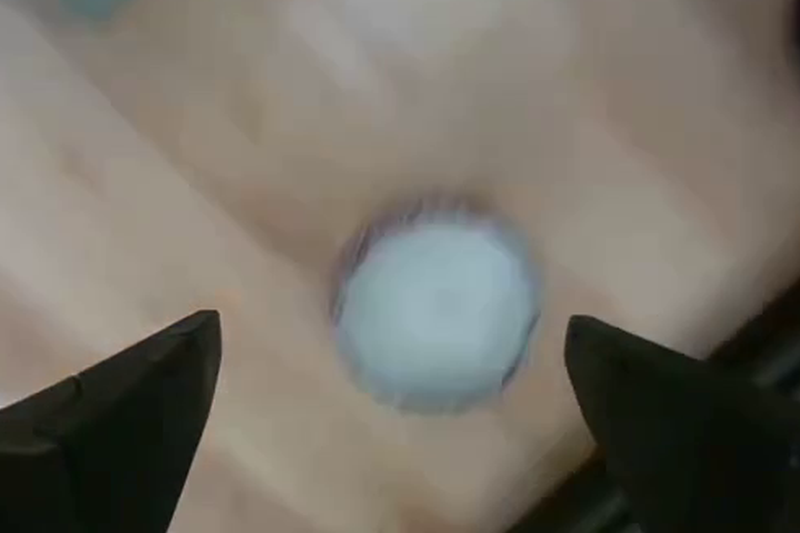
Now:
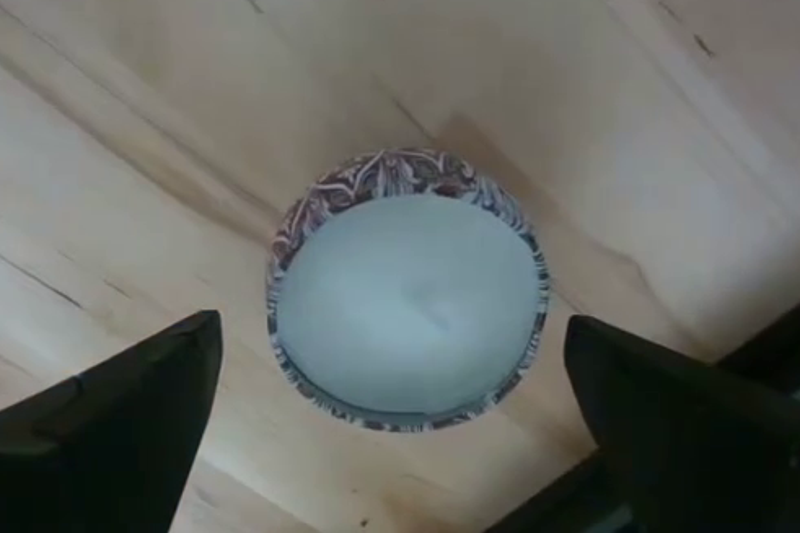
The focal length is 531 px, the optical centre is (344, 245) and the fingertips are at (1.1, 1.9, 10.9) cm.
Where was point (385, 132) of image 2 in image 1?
[419, 186]
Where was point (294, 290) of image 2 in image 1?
[354, 297]
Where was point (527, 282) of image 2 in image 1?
[520, 290]
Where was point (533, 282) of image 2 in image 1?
[525, 290]
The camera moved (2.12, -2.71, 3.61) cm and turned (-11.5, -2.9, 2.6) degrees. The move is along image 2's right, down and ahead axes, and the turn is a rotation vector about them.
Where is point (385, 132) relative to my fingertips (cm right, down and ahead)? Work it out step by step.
Match in image 1: (419, 186)
Lens distortion: small
Corrected for the turn = (419, 186) rotated by (11.5, 2.9, -2.6) degrees = (445, 69)
Parallax in y = 69 - 132 = -63 px
Pixels from centre = 69 - 245 = -176 px
Depth = (focal length * move down - pixels from centre * move ahead) / parallax = (531 * (-2.71) - (-176) * 3.61) / (-63) = (-1439.01 - (-635.36)) / (-63) = -803.65 / (-63) = 12.8 cm
Right of the camera = (x - centre x) * depth / focal length = (385 - 344) * 12.8 / 531 = 1.0 cm
Down from the camera = (y - centre y) * depth / focal length = (132 - 245) * 12.8 / 531 = -2.7 cm
Offset = (right, down, depth) - fingertips = (1.0, -2.7, 12.8) - (1.1, 1.9, 10.9) = (-0.1, -4.6, 1.9) cm
Between the fingers? no
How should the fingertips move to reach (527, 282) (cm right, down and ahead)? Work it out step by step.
Match in image 1: (520, 290)
Lens distortion: small
Corrected for the turn = (520, 290) rotated by (11.5, 2.9, -2.6) degrees = (551, 174)
Parallax in y = 174 - 282 = -108 px
Pixels from centre = 174 - 245 = -71 px
Depth = (focal length * move down - pixels from centre * move ahead) / parallax = (531 * (-2.71) - (-71) * 3.61) / (-108) = (-1439.01 - (-256.31)) / (-108) = -1182.7 / (-108) = 11.0 cm
Right of the camera = (x - centre x) * depth / focal length = (527 - 344) * 11.0 / 531 = 3.8 cm
Down from the camera = (y - centre y) * depth / focal length = (282 - 245) * 11.0 / 531 = 0.8 cm
Offset = (right, down, depth) - fingertips = (3.8, 0.8, 11.0) - (1.1, 1.9, 10.9) = (2.7, -1.1, 0.1) cm
Between the fingers? maybe
